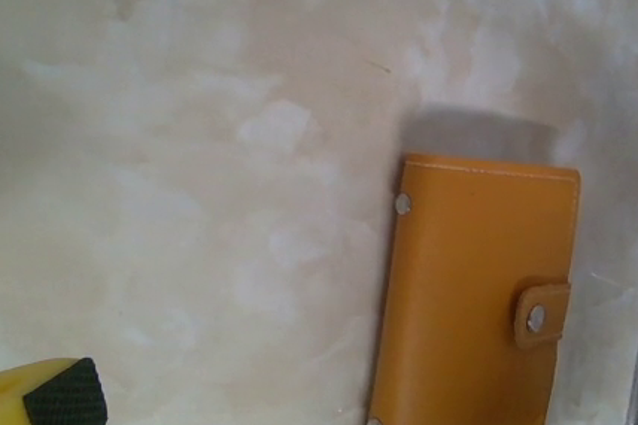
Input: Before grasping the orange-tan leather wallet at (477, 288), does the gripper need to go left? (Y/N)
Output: N
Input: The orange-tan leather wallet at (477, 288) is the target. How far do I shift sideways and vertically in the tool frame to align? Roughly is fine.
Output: right by 3 centimetres, then down by 4 centimetres
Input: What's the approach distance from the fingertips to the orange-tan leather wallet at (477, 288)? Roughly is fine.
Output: ~9 centimetres
